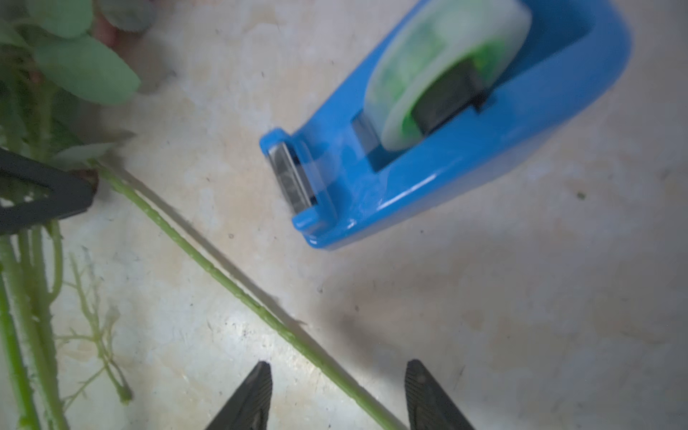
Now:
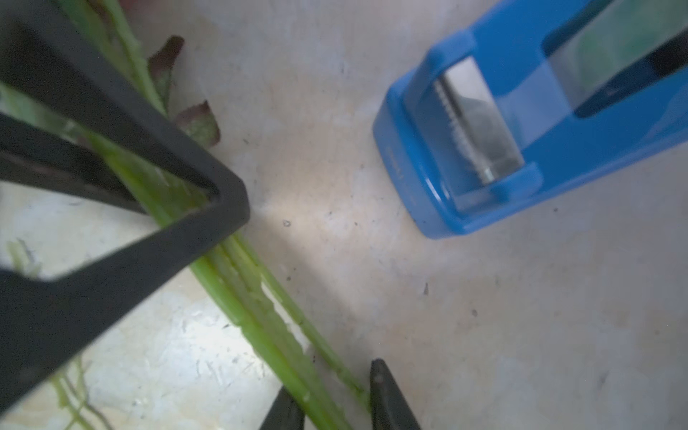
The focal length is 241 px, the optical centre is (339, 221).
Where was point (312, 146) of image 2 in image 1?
[248, 184]
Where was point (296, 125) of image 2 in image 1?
[239, 170]
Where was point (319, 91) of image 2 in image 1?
[254, 147]
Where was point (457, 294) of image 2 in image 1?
[344, 293]
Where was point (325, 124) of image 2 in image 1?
[257, 169]
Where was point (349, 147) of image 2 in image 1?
[272, 185]
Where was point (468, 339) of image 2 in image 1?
[352, 328]
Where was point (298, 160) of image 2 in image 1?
[239, 194]
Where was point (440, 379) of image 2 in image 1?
[330, 357]
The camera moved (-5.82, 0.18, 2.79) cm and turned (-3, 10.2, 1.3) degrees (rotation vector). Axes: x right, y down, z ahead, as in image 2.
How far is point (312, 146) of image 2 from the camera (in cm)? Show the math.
Match in image 1: (248, 184)
Lens distortion: small
With the camera's turn undone = (248, 184) rotated by (3, -10.2, -1.3) degrees = (193, 170)
Shift in x = 193 − 312 = -119 px
Pixels from centre = 193 − 339 = -146 px
Depth = (focal length × move right − pixels from centre × move ahead) / shift = (241 × (-5.82) − (-146) × 2.79) / (-119) = (-1402.62 − (-407.34)) / (-119) = -995.28 / (-119) = 8.4 cm
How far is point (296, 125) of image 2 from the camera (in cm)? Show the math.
Match in image 1: (239, 170)
Lens distortion: small
With the camera's turn undone = (239, 170) rotated by (3, -10.2, -1.3) degrees = (181, 154)
Shift in x = 181 − 296 = -115 px
Pixels from centre = 181 − 339 = -158 px
Depth = (focal length × move right − pixels from centre × move ahead) / shift = (241 × (-5.82) − (-158) × 2.79) / (-115) = (-1402.62 − (-440.82)) / (-115) = -961.8 / (-115) = 8.4 cm
